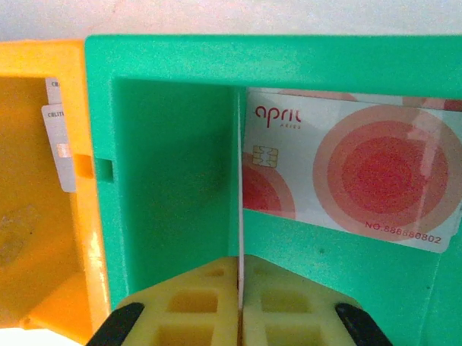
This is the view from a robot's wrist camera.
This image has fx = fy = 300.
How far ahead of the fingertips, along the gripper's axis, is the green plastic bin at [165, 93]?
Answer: 2.3 cm
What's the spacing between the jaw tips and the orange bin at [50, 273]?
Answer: 17.0 cm
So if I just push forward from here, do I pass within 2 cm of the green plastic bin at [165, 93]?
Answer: no
